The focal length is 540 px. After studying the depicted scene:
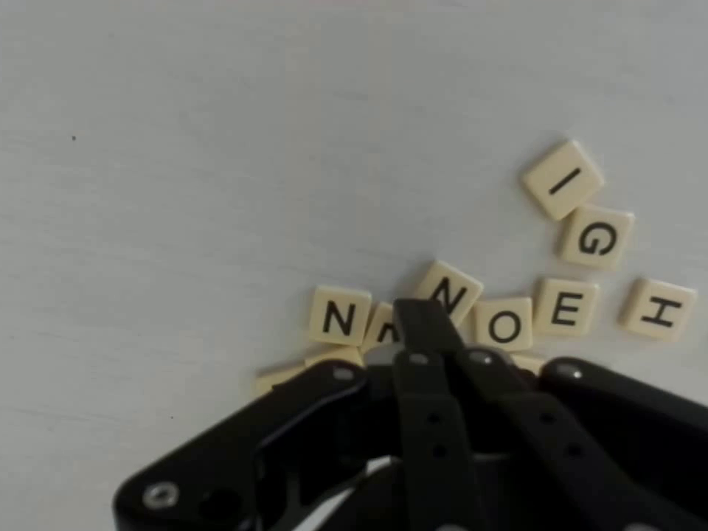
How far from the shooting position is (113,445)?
0.629 feet

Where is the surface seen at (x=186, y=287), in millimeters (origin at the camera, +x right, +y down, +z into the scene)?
(-55, 7, 175)

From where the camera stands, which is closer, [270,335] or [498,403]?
[498,403]

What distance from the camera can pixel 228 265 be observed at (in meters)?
0.173

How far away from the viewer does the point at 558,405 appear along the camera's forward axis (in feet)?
0.340

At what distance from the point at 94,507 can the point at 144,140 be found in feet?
0.460

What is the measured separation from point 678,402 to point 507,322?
0.071m

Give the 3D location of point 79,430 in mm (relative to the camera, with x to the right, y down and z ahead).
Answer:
(-99, 59, 189)

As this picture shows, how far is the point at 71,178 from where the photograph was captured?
0.531 ft

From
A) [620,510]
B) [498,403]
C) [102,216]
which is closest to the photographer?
[620,510]

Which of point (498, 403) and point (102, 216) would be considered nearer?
point (498, 403)

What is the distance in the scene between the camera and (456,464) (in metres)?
0.086

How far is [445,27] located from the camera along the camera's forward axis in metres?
0.156

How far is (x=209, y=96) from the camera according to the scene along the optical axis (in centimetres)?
15.7

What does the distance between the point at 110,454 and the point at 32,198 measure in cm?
9.5

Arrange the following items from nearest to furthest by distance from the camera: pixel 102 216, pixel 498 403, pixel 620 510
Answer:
pixel 620 510 → pixel 498 403 → pixel 102 216

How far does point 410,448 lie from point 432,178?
98 mm

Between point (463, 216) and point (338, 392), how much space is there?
8.2cm

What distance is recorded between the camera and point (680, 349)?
0.634 feet

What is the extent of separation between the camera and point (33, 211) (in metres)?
0.164

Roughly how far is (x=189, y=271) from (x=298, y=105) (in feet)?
0.206

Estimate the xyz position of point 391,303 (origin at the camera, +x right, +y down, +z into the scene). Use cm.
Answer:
(1.2, 1.3, 18.0)

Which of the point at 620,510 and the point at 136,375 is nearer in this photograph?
the point at 620,510
